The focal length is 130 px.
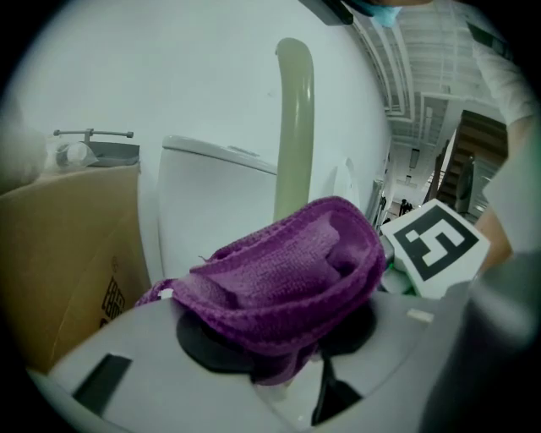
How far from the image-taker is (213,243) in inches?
12.01

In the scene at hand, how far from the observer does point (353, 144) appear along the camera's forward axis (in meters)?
1.002

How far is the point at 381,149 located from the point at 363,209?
3.919ft

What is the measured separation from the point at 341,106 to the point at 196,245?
1.263m

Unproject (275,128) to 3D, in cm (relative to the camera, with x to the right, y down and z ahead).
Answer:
(1.9, -40.4, 52.8)

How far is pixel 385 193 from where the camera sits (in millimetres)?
1814

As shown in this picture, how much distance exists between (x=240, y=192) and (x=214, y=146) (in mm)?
117

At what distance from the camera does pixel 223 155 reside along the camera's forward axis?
0.790 feet

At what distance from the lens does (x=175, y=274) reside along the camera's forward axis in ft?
0.895

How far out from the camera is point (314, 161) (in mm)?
736

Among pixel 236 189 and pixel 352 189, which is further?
pixel 352 189

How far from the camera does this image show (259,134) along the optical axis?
0.494 m

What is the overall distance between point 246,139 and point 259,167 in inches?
10.58

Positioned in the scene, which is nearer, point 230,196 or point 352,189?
point 230,196

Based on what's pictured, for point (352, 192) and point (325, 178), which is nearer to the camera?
point (325, 178)

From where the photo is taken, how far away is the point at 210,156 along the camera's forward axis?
22.7 cm

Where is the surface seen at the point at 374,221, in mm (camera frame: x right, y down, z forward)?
(1782, 115, 1879)
